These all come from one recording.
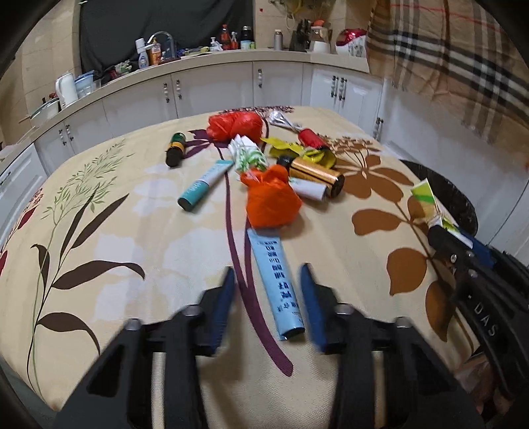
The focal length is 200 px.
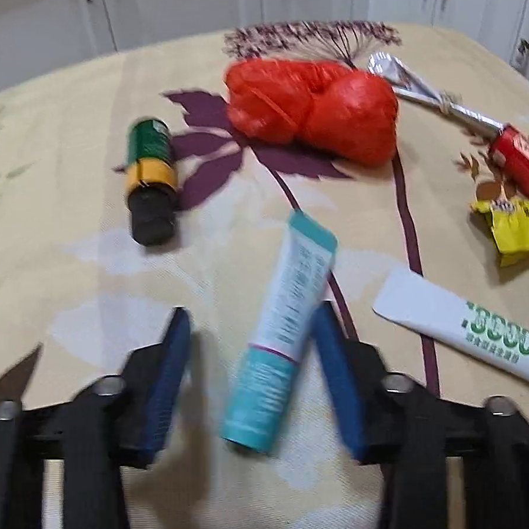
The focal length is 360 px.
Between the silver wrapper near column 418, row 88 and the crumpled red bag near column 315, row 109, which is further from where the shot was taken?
the silver wrapper
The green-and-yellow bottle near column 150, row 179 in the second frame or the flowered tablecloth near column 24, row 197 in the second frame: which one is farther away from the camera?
the flowered tablecloth
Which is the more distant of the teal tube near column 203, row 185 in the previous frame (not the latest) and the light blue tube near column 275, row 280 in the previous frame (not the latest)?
the teal tube
